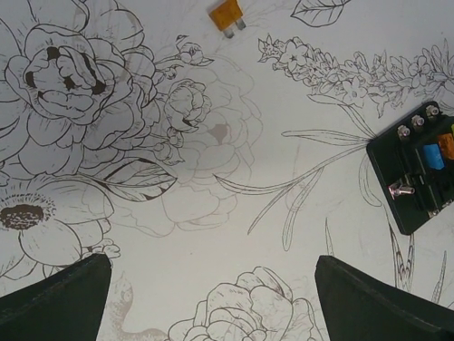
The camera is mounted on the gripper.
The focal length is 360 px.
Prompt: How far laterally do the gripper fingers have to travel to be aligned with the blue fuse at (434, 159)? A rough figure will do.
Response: Right by 16 centimeters

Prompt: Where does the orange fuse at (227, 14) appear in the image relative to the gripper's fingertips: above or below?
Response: Above

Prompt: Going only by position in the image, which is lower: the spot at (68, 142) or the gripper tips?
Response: The gripper tips

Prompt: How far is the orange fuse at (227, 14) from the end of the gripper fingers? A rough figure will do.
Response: 16 centimeters

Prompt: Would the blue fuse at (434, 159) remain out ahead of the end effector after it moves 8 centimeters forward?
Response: Yep

